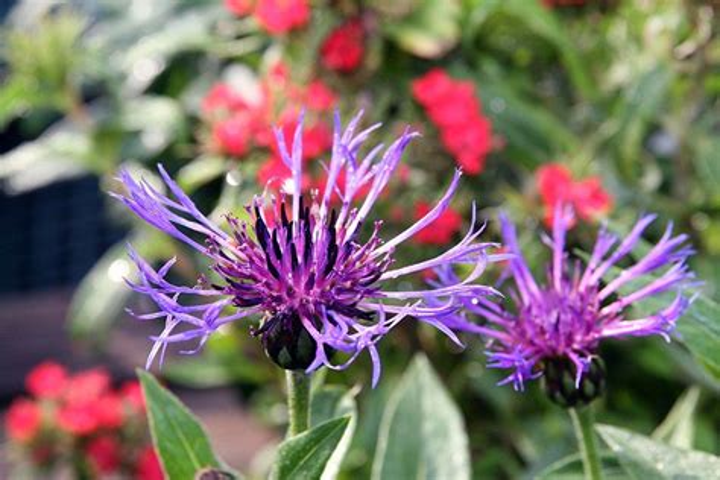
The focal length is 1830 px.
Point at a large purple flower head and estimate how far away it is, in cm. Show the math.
Position in the image: (301, 262)
Edge pixels: (140, 271), (489, 255)
Apparent size = sqrt((489 - 140)^2 + (271 - 255)^2) = 349 px
Real size ≈ 6.0 cm
Depth = focal length * real size / apparent size = 1830 * 6.0 / 349 = 31.5 cm
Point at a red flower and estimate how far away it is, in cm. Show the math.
Position in the image: (456, 117)
Edge pixels: (429, 72), (483, 167)
Apparent size = sqrt((483 - 429)^2 + (167 - 72)^2) = 109 px
Real size ≈ 3.0 cm
Depth = focal length * real size / apparent size = 1830 * 3.0 / 109 = 50.4 cm
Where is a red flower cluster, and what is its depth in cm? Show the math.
Position in the image: (265, 114)
Edge pixels: (210, 123), (334, 104)
Apparent size = sqrt((334 - 210)^2 + (123 - 104)^2) = 125 px
Real size ≈ 3.5 cm
Depth = focal length * real size / apparent size = 1830 * 3.5 / 125 = 51.2 cm
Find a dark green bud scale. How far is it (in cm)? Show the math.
Position in the image: (567, 382)
Edge pixels: (543, 378), (603, 385)
Apparent size = sqrt((603 - 543)^2 + (385 - 378)^2) = 60 px
Real size ≈ 1.1 cm
Depth = focal length * real size / apparent size = 1830 * 1.1 / 60 = 33.6 cm
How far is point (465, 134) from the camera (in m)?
0.499
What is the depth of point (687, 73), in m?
0.516
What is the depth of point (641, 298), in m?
0.331
